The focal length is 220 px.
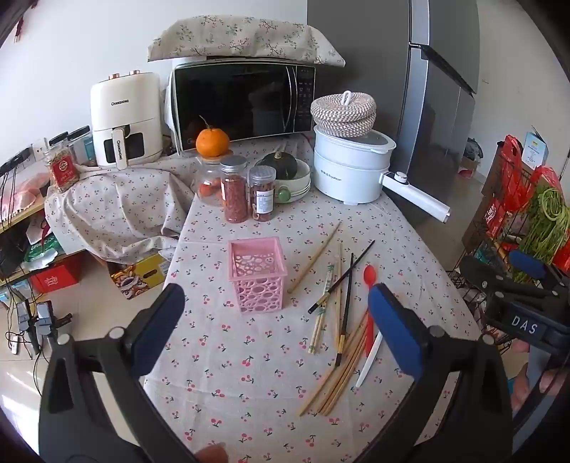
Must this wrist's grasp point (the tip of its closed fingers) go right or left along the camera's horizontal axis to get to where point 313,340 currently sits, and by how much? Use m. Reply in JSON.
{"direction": "right", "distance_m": 0.057}

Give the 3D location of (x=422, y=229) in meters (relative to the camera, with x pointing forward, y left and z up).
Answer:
(0.983, -0.785, -0.029)

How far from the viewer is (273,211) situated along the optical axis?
0.55 meters

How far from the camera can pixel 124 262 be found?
1.956 ft

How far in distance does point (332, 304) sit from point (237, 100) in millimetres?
568

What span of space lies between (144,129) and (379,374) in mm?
772

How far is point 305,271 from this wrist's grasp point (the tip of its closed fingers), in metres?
0.28

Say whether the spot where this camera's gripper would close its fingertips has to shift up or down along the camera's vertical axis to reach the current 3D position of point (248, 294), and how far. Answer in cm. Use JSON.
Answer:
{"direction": "down", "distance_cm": 6.3}

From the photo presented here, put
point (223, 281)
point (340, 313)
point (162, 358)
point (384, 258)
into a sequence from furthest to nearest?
point (384, 258) → point (223, 281) → point (340, 313) → point (162, 358)

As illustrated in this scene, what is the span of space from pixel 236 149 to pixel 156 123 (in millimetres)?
272

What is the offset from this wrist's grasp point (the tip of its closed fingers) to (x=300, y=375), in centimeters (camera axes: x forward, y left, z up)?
(11.8, -3.5, -17.4)

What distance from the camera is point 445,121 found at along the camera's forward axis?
59.5cm

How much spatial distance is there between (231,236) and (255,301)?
0.20m

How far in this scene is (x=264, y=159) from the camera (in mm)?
564

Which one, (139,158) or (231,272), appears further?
(139,158)

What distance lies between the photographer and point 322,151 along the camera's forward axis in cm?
53.8

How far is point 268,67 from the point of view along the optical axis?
0.52 metres

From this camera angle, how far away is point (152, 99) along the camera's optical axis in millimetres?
491

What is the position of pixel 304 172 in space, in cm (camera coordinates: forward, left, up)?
(57.4, -7.8, 13.7)

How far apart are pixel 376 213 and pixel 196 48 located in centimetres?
63.3

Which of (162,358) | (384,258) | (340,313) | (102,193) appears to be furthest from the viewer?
(102,193)

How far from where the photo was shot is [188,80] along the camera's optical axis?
442mm

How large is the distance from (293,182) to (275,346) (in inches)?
14.48

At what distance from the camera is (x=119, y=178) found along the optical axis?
51.2cm

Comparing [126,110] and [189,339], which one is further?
[126,110]

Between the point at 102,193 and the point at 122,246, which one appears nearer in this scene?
the point at 102,193

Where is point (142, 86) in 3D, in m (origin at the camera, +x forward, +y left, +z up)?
(0.437, 0.371, 0.382)
